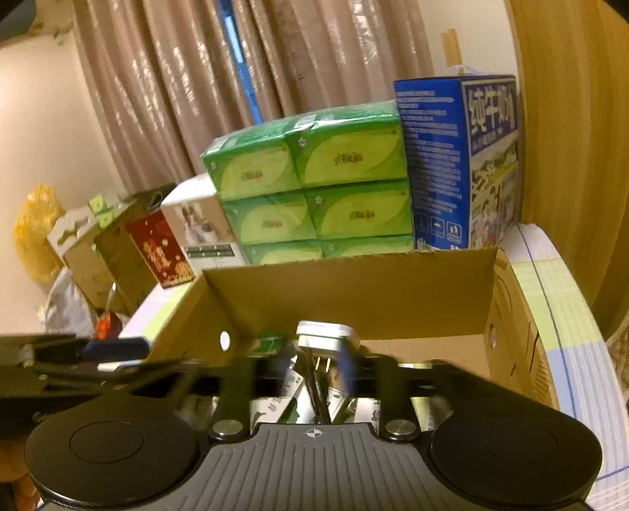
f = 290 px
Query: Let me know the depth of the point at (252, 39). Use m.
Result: 0.95
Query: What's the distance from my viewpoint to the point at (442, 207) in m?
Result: 0.35
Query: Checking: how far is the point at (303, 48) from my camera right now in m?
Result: 1.02
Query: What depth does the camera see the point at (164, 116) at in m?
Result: 1.23
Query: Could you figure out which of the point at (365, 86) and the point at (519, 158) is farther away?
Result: point at (365, 86)
